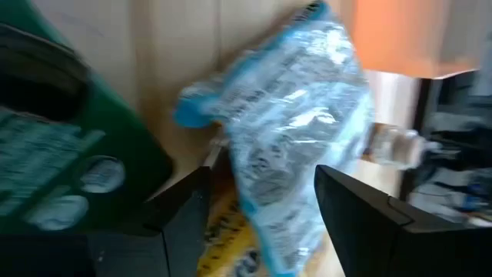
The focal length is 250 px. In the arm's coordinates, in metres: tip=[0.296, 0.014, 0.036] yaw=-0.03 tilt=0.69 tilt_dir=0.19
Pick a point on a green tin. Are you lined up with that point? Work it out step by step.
Green tin: at (65, 185)
Where the gripper would land, going straight down: (263, 176)
Gap right in the picture ≈ -0.071 m
Gap up in the picture ≈ 0.009 m, ignoring height (the point only appears below the landing spot because of the viewpoint)
Picture right, in the arm's axes = (cos(yaw), sin(yaw)) = (cos(-0.03), sin(-0.03)) = (1.000, -0.030)
Picture up, in the arm's axes = (-sin(yaw), cos(yaw)) = (0.030, 1.000)
Move = gap right * picture right + gap up * picture up = -0.071 * (1.000, -0.030) + 0.009 * (0.030, 1.000) = (-0.071, 0.011) m
New position = tip + move = (0.296, 0.014) + (-0.071, 0.011) = (0.225, 0.025) m
Length of the move = sqrt((-0.071)^2 + 0.011^2) = 0.072 m
Lined up (within 0.02 m)? 0.072 >= 0.02, so no
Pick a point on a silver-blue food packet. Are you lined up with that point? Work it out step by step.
Silver-blue food packet: at (296, 155)
Where the gripper would land, going straight down: (263, 176)
Gap right in the picture ≈ 0.020 m
Gap up in the picture ≈ 0.006 m
Picture right, in the arm's axes = (cos(yaw), sin(yaw)) = (cos(-0.03), sin(-0.03)) = (1.000, -0.030)
Picture up, in the arm's axes = (-sin(yaw), cos(yaw)) = (0.030, 1.000)
Move = gap right * picture right + gap up * picture up = 0.020 * (1.000, -0.030) + 0.006 * (0.030, 1.000) = (0.020, 0.005) m
New position = tip + move = (0.296, 0.014) + (0.020, 0.005) = (0.316, 0.019) m
Length of the move = sqrt(0.020^2 + 0.005^2) = 0.021 m
Lined up (within 0.02 m)? 0.021 >= 0.02, so no
